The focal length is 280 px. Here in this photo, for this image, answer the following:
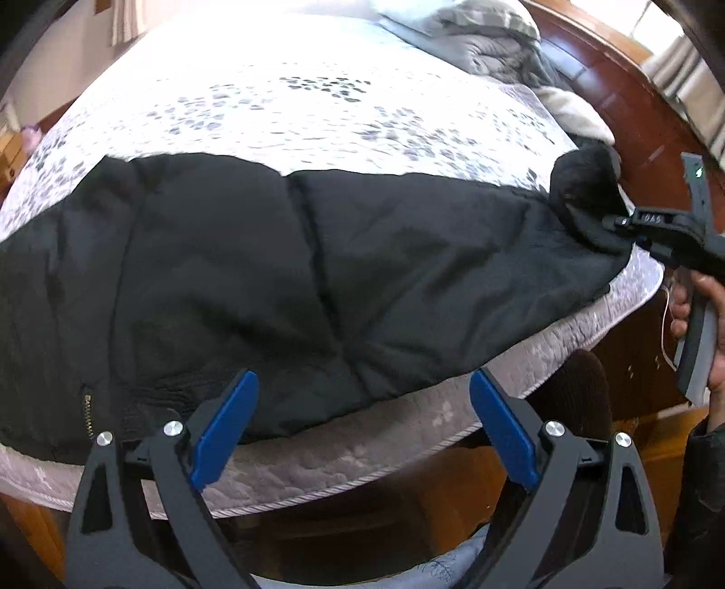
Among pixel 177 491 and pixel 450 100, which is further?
pixel 450 100

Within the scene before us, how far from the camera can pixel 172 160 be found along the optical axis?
16.8cm

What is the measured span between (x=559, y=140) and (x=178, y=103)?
939 mm

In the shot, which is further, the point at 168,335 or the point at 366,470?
the point at 366,470

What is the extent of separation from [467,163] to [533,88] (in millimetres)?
826

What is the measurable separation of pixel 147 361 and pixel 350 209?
0.172 meters

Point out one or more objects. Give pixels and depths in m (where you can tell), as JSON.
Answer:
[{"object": "black pants", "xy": [281, 271]}, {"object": "bed", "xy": [317, 470], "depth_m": 0.154}, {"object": "cream pillow", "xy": [575, 114]}, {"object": "spotted white bedspread", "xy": [294, 103], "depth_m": 0.353}, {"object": "brass zipper", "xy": [88, 413]}]

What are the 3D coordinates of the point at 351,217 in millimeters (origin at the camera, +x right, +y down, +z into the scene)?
(-9, -58, 195)

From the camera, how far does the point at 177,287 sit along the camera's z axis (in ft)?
0.469

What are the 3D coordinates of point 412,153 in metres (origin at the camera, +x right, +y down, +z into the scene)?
(0.065, -0.198, 0.342)

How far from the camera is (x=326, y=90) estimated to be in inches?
15.75

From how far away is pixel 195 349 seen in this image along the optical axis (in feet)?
0.446

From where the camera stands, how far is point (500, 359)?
242 millimetres

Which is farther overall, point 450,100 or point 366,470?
point 450,100

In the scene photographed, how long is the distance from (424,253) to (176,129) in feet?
1.227

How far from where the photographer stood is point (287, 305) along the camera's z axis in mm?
155

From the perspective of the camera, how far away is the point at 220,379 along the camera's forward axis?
0.136 metres

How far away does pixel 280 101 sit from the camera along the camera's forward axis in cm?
35.0
